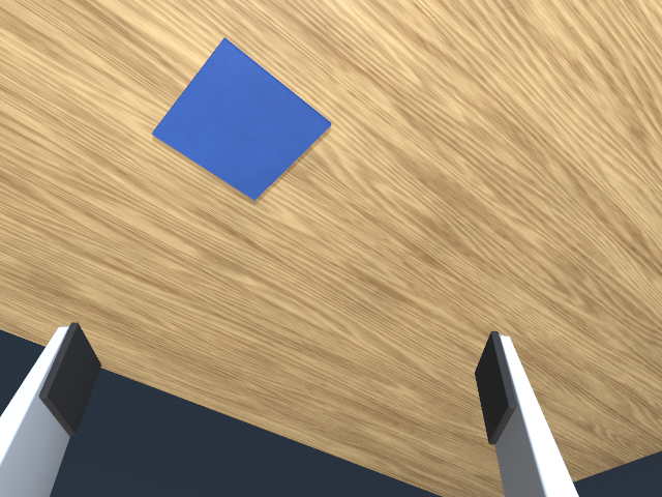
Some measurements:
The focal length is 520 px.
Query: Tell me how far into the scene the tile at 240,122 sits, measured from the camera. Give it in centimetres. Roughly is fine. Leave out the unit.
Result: 30
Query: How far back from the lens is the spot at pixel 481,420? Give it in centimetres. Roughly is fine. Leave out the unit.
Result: 55
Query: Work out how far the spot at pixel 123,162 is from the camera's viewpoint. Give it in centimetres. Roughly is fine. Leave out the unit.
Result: 32
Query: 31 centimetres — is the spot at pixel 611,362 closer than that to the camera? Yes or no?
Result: no
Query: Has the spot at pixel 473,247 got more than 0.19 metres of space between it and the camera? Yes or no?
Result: yes
